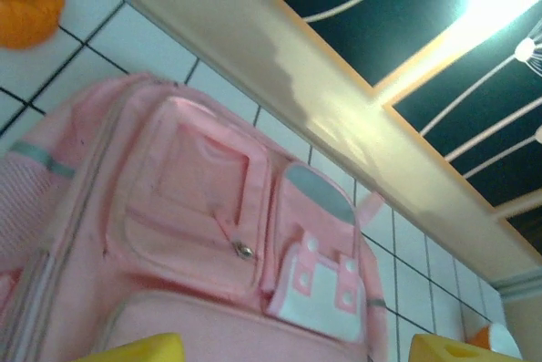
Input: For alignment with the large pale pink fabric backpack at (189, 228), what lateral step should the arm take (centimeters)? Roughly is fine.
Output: Estimate: 7 centimeters to the left.
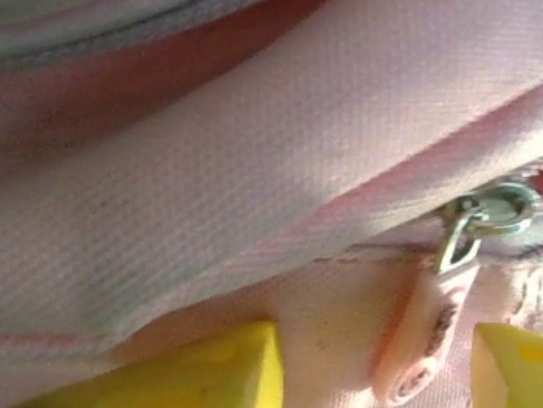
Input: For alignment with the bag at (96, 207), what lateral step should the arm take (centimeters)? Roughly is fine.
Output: Estimate: 3 centimeters to the left.
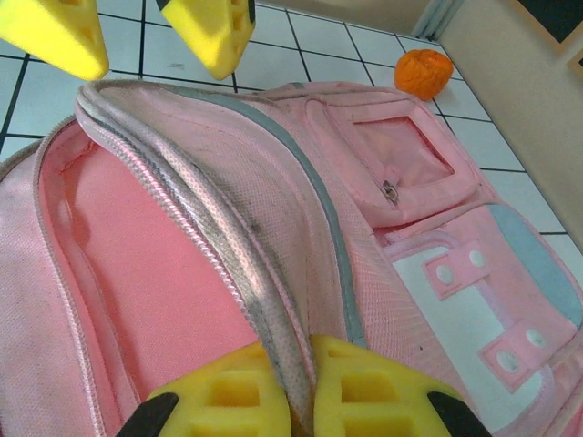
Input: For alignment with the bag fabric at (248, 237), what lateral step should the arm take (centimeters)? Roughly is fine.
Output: Estimate: 1 centimeter to the left.
